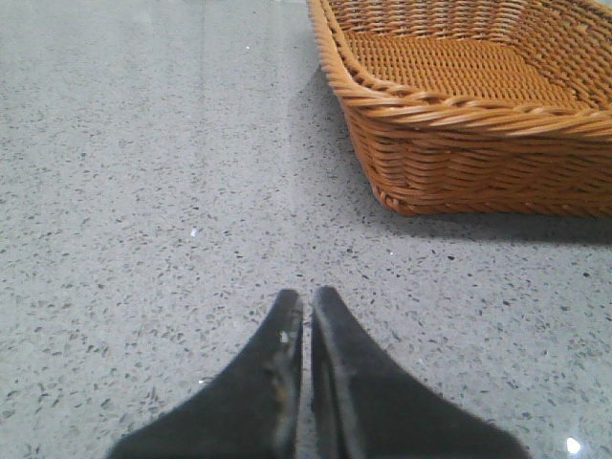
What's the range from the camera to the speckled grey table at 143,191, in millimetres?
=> 228
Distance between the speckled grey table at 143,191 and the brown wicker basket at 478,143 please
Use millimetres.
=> 153
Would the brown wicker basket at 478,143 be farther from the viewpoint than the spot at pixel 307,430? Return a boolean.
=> true
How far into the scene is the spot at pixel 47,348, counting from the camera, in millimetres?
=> 153
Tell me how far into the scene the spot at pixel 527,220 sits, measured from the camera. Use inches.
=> 9.3
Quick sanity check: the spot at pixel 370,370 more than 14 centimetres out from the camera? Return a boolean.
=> false
